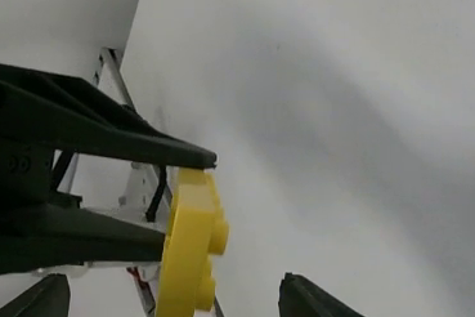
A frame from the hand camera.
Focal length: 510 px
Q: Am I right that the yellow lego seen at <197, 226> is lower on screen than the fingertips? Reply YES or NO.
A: NO.
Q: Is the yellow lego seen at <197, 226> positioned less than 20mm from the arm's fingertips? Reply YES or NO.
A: NO.
